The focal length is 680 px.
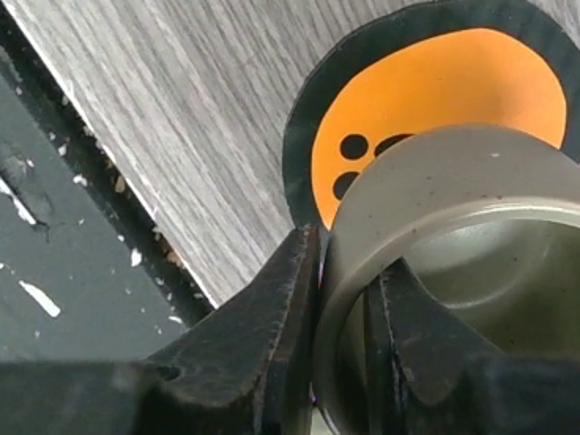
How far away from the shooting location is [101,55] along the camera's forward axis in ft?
0.549

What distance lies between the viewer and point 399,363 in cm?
7.9

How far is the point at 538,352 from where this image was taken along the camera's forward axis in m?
0.151

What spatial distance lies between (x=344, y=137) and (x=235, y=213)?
3.8 centimetres

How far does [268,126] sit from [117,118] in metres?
0.038

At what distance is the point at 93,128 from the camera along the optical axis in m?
0.176

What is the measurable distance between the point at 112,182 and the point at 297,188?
0.163 ft

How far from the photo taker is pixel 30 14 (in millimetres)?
162

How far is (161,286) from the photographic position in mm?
203

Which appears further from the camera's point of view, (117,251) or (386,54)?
(117,251)

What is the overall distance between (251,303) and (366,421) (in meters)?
0.039

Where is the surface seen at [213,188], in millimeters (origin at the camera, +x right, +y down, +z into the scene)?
(-20, -8, 188)

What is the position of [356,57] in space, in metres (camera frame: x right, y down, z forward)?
(0.017, -0.041, 0.170)

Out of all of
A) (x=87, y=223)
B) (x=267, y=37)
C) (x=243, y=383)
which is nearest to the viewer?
(x=243, y=383)

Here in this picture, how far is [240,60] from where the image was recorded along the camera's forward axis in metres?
0.170

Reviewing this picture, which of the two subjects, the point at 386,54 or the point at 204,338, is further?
the point at 386,54

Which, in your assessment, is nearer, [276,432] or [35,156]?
[276,432]

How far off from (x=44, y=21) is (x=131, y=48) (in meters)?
0.020

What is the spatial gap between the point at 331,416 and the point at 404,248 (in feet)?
0.108

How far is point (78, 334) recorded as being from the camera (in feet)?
0.683

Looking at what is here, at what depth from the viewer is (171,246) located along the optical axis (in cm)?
20.1

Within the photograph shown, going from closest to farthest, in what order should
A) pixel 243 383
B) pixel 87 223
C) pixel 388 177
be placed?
pixel 243 383 → pixel 388 177 → pixel 87 223

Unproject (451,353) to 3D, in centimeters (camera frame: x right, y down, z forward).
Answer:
(2.0, 1.7, 8.3)
